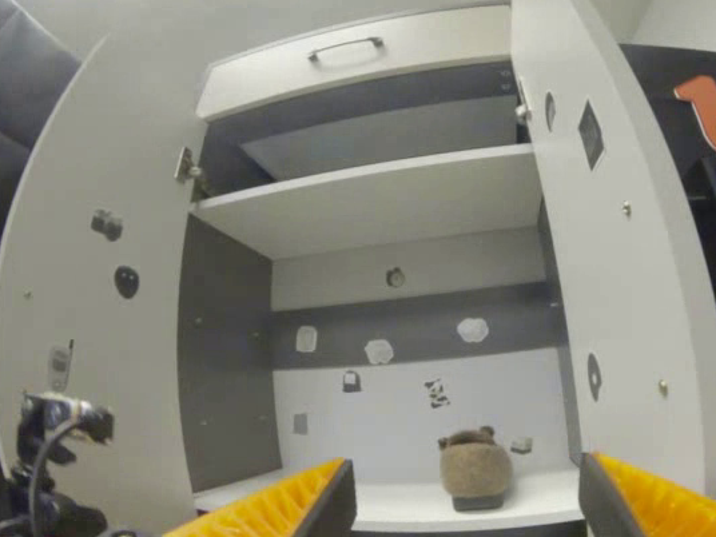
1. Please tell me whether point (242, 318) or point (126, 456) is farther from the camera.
Point (242, 318).
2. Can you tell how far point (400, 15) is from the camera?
58.5 cm.
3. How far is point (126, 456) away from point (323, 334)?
44.3 cm.
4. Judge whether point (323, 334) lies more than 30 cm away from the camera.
Yes.
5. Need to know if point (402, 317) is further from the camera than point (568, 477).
Yes.
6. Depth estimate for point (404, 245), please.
76.5 cm.
